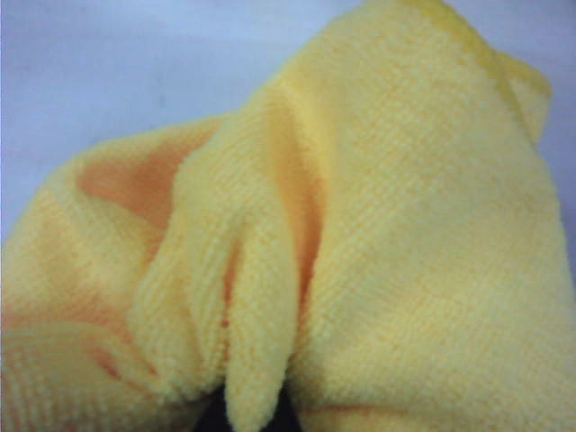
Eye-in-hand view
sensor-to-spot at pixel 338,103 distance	0.106 meters
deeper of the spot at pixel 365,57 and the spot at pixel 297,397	the spot at pixel 365,57
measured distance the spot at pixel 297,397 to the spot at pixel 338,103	0.071 meters
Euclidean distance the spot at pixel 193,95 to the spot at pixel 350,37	0.078 meters
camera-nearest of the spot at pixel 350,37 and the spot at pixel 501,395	the spot at pixel 501,395
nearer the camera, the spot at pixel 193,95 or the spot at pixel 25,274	the spot at pixel 25,274
